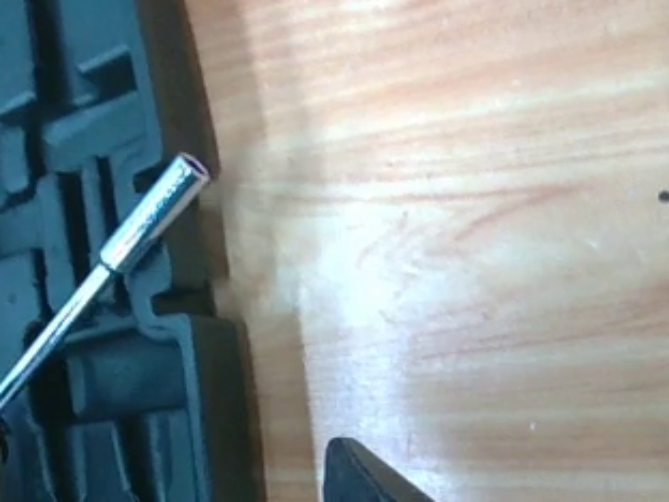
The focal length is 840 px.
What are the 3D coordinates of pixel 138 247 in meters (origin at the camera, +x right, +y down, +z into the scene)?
(-0.052, -0.001, 0.217)

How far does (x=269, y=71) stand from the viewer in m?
0.244

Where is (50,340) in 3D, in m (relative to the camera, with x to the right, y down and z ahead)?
(-0.083, 0.026, 0.234)

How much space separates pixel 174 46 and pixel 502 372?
0.411 ft

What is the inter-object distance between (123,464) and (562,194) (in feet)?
0.435

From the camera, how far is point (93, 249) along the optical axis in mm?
234

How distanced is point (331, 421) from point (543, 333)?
0.195 ft

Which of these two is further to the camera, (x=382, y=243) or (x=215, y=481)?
(x=382, y=243)

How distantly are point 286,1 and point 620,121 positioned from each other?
9.6 cm

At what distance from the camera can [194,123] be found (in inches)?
9.23

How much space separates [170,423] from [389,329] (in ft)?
0.208

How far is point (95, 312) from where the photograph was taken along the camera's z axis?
0.237m

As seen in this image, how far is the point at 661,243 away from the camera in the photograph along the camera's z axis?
0.646ft

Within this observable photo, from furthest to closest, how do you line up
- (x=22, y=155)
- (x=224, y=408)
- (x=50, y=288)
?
1. (x=22, y=155)
2. (x=50, y=288)
3. (x=224, y=408)

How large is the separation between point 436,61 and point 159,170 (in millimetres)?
75

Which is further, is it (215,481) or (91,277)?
(91,277)

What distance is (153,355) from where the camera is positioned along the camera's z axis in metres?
0.238

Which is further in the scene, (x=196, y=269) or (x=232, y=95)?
(x=232, y=95)

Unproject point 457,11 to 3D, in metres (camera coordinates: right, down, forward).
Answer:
(0.029, -0.058, 0.222)

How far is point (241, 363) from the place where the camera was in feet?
0.782

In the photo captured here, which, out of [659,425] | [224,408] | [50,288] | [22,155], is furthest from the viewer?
[22,155]

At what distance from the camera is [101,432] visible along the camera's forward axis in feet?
0.753

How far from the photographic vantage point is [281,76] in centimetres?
24.2
